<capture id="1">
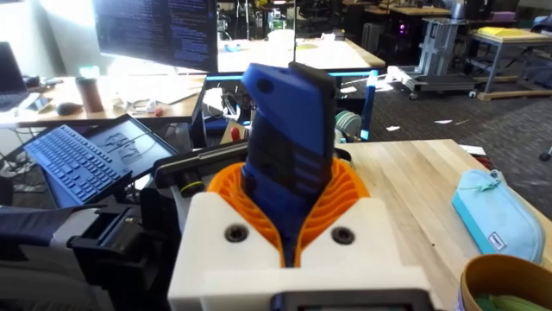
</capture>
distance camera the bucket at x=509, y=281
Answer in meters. 0.464 m
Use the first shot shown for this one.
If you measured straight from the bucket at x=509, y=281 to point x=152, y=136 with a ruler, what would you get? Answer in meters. 0.973 m
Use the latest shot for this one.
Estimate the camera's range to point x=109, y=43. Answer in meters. 1.667 m
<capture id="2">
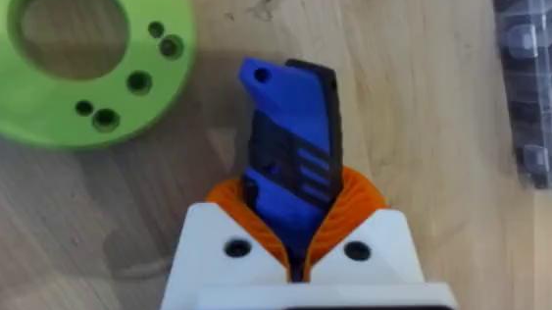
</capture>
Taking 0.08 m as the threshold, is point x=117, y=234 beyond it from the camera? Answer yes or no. Yes
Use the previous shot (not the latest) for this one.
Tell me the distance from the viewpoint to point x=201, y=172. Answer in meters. 0.278 m
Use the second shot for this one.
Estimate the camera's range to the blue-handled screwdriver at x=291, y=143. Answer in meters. 0.161 m
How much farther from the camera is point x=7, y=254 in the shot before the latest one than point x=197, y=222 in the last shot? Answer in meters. 0.211 m
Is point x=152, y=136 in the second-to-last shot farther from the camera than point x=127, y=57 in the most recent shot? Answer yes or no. Yes
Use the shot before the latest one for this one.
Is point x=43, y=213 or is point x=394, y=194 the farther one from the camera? Point x=394, y=194
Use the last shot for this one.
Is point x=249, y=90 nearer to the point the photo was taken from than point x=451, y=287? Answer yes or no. Yes
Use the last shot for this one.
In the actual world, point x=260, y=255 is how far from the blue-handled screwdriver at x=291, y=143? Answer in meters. 0.053 m
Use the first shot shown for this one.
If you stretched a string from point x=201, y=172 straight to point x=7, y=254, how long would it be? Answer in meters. 0.272 m
